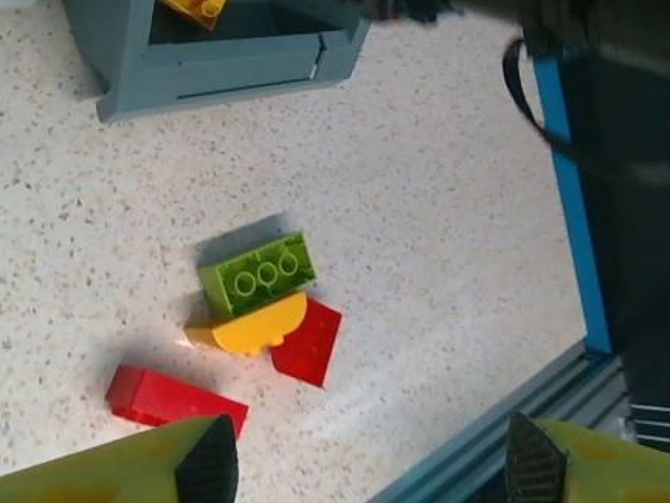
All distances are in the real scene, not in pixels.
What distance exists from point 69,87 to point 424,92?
0.919 ft

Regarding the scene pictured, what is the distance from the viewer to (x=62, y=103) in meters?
0.304

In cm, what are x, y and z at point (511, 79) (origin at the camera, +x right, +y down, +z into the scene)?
(6.5, -6.3, 21.7)

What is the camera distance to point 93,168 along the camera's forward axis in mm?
313

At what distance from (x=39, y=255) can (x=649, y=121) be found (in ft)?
1.877

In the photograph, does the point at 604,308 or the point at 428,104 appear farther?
the point at 604,308

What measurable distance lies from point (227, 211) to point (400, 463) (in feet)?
0.731

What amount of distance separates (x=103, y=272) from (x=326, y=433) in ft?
0.582

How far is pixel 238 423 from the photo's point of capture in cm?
32.1

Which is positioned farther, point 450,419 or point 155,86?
point 450,419

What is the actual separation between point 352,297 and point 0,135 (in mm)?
233

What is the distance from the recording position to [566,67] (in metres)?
0.649

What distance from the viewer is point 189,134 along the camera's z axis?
1.144 feet

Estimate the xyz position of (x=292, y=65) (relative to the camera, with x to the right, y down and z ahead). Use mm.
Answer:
(-24, -103, 334)

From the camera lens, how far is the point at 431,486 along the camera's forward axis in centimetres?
46.7

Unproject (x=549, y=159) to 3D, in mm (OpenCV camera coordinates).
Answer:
(223, -96, 613)

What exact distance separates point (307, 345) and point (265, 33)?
0.198 m

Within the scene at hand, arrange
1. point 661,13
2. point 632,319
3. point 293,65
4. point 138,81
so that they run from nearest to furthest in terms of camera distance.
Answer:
point 661,13 < point 138,81 < point 293,65 < point 632,319

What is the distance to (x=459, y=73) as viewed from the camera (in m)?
0.522

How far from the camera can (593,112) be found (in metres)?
0.639

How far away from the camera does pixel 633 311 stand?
0.657 meters

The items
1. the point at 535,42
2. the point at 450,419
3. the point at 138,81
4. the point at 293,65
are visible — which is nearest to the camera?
the point at 535,42

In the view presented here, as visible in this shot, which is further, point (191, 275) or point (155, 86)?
point (191, 275)
